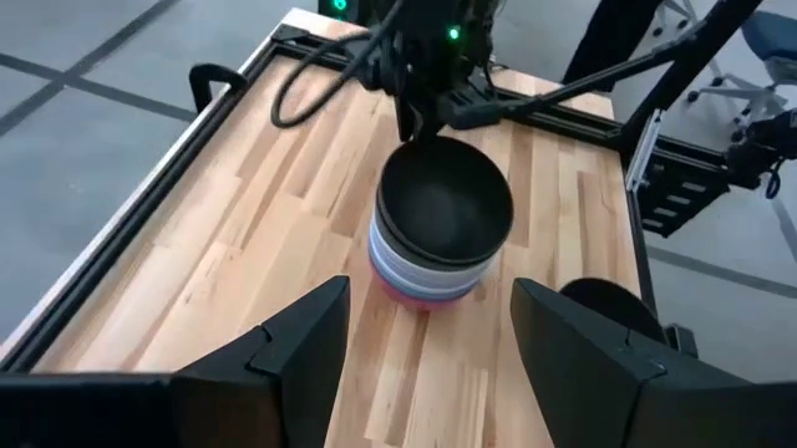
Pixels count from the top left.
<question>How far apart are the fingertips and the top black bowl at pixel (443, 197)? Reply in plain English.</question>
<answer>The fingertips are 31.7 cm from the top black bowl at pixel (443, 197).</answer>
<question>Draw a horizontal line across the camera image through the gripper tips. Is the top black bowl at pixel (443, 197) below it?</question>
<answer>No.</answer>
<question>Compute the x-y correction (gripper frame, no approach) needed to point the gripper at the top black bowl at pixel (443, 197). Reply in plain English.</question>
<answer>To line the gripper up with the top black bowl at pixel (443, 197) in its own frame, it should move 3.3 cm to the right and 5.9 cm down.</answer>
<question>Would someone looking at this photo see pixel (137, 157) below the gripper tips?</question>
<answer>No.</answer>
